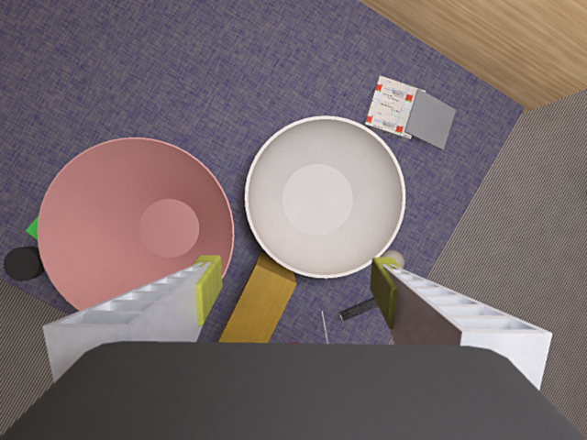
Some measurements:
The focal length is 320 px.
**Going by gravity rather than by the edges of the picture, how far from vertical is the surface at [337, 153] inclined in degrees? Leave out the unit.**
44

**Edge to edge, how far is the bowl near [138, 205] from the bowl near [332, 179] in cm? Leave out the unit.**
3

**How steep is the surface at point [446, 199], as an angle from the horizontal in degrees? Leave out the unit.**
0

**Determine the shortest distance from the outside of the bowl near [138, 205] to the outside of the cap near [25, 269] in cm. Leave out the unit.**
13

